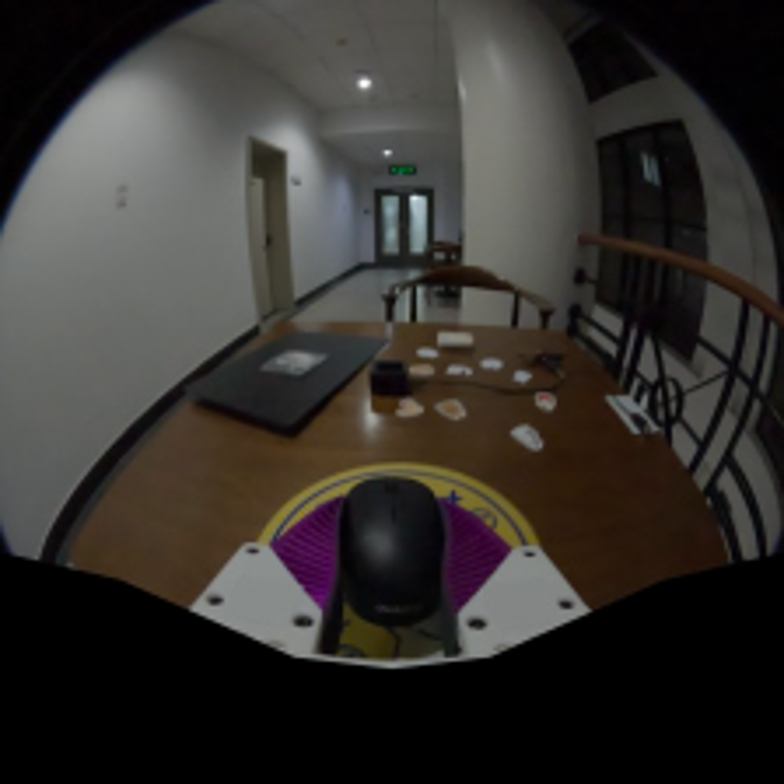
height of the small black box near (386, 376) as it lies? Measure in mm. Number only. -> 32
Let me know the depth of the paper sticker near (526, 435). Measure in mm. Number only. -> 332
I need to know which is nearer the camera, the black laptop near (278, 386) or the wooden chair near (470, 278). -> black laptop
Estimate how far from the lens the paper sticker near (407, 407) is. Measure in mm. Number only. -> 389
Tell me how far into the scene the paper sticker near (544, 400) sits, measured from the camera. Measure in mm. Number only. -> 396
